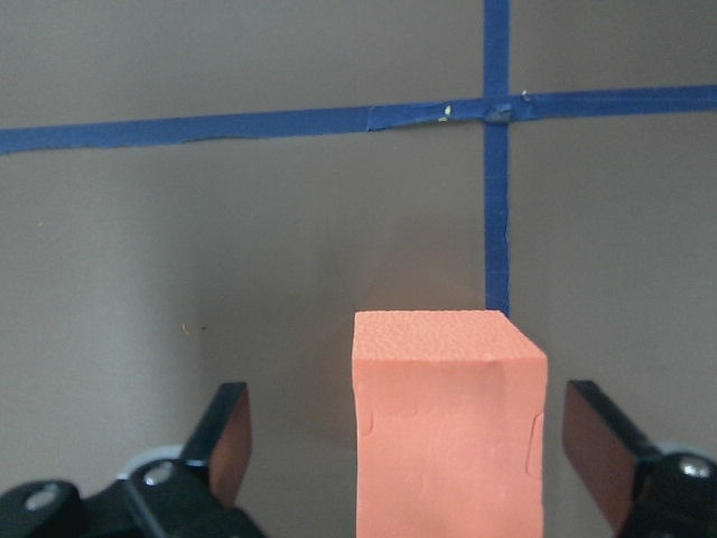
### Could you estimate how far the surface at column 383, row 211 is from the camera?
20.9 cm.

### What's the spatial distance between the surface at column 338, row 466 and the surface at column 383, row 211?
11.1 cm.

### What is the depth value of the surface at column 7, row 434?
22.3 cm.

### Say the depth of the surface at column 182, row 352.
21.8 cm.

